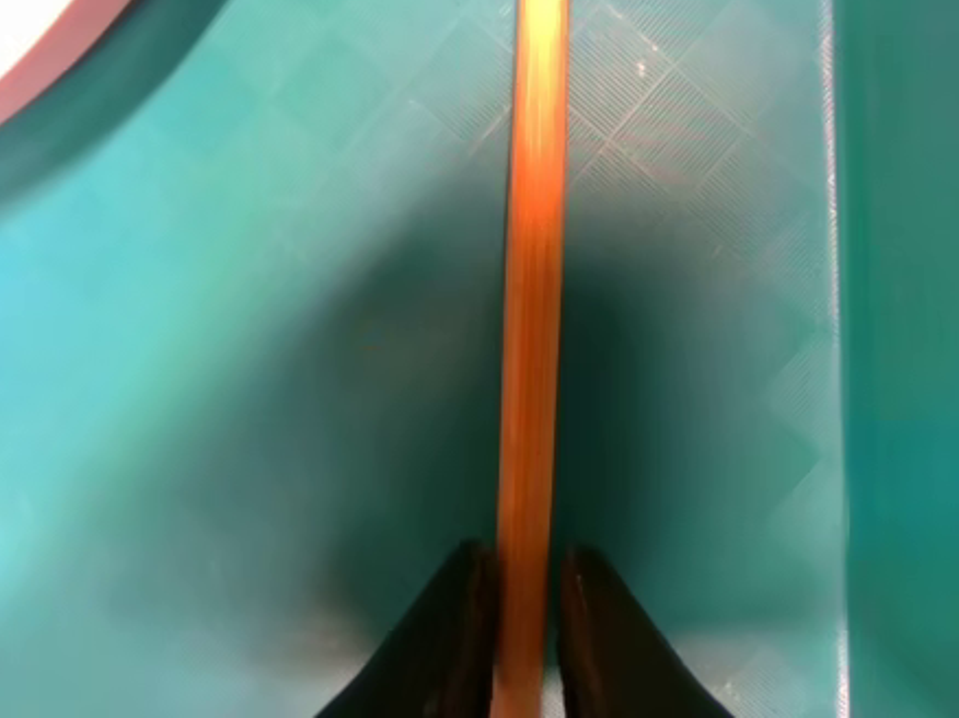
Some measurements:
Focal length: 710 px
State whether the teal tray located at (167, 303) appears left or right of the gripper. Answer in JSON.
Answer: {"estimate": "left"}
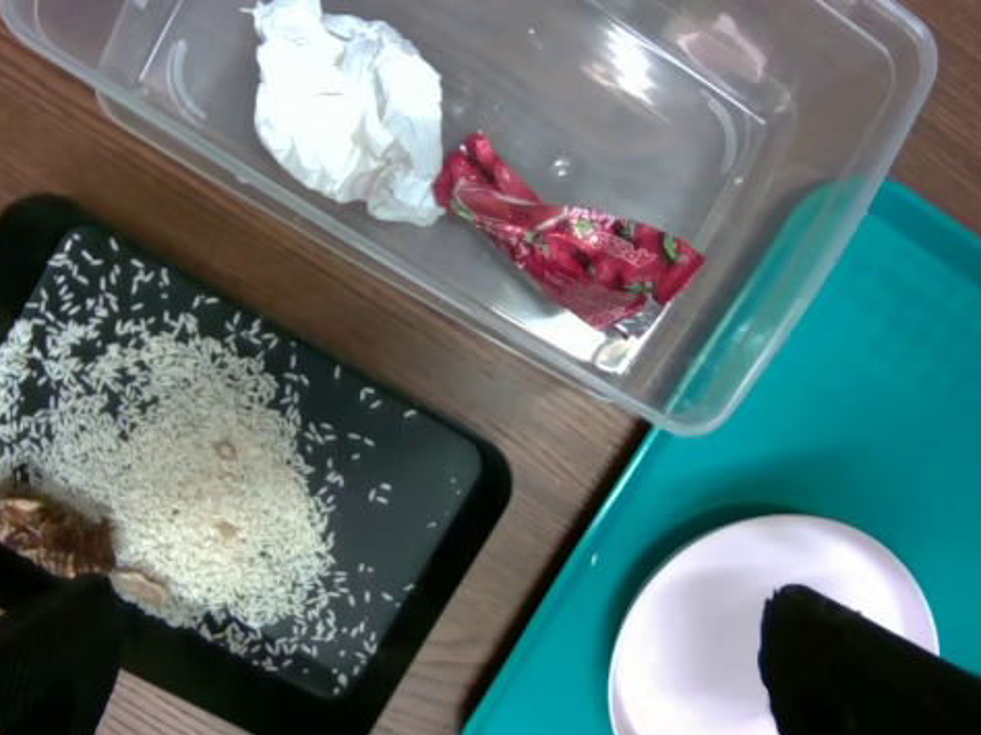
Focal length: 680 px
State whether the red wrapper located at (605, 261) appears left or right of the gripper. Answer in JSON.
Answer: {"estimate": "right"}
